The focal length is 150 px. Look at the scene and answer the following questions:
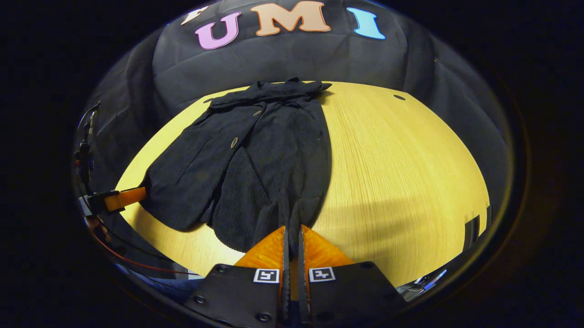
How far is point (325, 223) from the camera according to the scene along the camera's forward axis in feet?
0.525

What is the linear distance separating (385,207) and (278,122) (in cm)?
26.2

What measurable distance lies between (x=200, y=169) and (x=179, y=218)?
0.101m

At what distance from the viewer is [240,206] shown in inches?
6.96

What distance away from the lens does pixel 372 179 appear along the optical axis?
0.188 m

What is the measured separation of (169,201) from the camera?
0.620 feet

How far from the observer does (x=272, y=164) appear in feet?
0.724

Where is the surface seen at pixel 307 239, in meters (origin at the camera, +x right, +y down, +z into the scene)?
(0.018, 0.060, 0.121)

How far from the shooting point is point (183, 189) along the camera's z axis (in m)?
0.203

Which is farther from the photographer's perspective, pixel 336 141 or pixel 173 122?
pixel 173 122

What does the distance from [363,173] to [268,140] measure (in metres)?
0.169

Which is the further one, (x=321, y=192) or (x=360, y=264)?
(x=321, y=192)

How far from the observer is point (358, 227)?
150 mm

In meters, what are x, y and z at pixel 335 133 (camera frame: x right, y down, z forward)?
(0.091, -0.099, 0.267)

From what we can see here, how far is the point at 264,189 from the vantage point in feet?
0.639

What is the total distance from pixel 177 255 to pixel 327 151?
29.2 cm

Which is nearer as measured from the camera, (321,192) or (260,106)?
(321,192)
